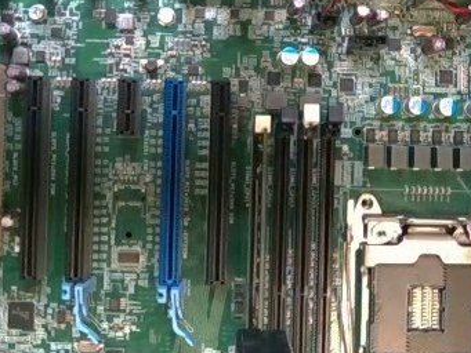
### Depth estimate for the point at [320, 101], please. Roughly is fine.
248 mm

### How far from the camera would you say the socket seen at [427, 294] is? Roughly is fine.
253 mm

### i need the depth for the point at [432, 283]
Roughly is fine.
251 mm

